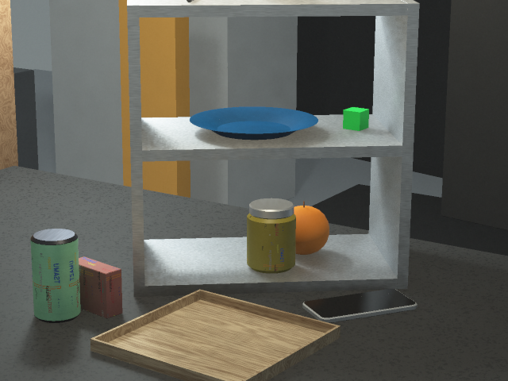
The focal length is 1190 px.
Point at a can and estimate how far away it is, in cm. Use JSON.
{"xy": [55, 275], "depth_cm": 166.3}
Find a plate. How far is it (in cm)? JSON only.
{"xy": [253, 121], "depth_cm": 190.4}
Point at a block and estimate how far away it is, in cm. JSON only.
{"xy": [355, 118], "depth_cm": 185.9}
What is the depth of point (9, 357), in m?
1.569
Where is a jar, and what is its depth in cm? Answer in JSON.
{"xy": [271, 236], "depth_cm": 182.0}
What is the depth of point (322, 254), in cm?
193.4
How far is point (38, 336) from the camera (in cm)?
164.0
